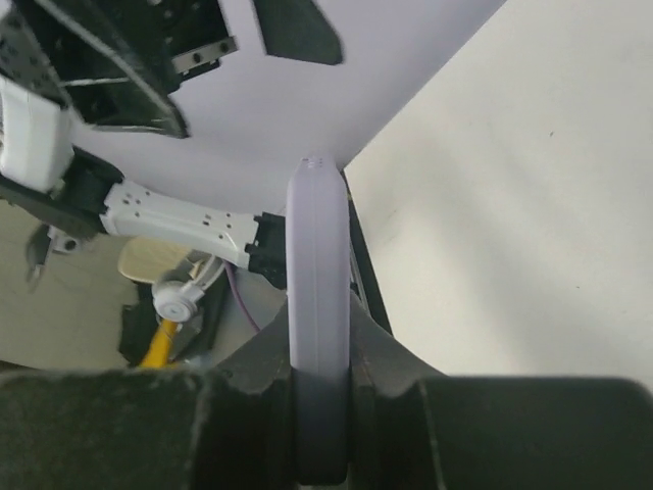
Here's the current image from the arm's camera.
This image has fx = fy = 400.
Input: Compute the depth of the point at x=49, y=300 in camera coordinates. Roughly is fine. Don't use digits.
Output: two thousand four hundred seventy-eight millimetres
Input: Please report the distance between the lens and the point at x=88, y=17. Roughly is fine. Don't use digits.
Output: one hundred sixty-four millimetres
Input: Based on this photo, what's the distance between the point at x=49, y=300 and the point at x=113, y=34? Roughly is fine. Don't use digits.
Output: two thousand eight hundred seventy-seven millimetres
Input: Is the point at x=113, y=34 or is the point at x=549, y=425 the farther one from the camera?
Output: the point at x=113, y=34
